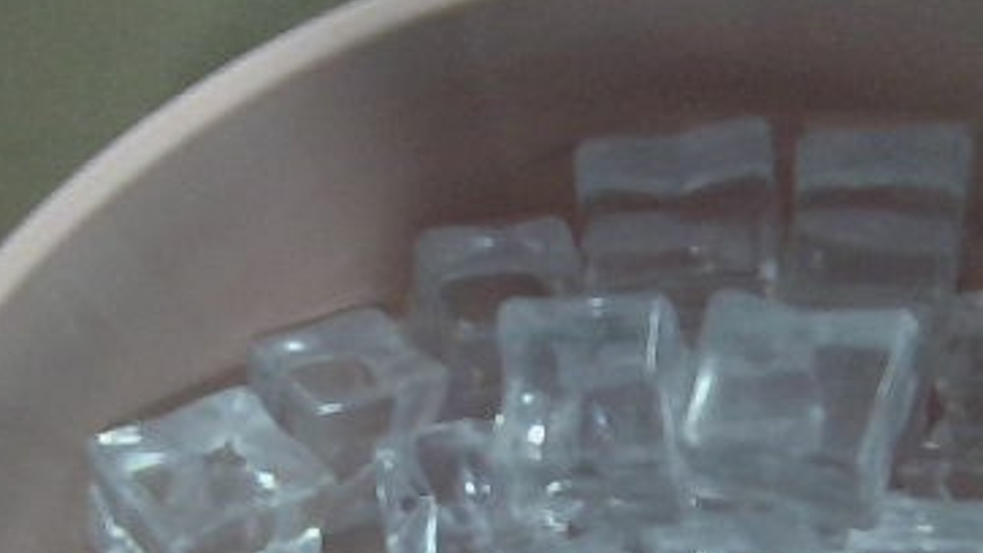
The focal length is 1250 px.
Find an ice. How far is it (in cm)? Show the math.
Location: (802, 394)
Opposite edges: (695, 386), (906, 420)
Apparent span = sqrt((906 - 695)^2 + (420 - 386)^2) = 214 px
Real span ≈ 2.6 cm
Distance = focal length * real span / apparent span = 1250 * 2.6 / 214 = 15.2 cm
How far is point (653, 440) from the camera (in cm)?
15.2
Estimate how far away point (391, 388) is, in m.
0.169
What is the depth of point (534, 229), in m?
0.162
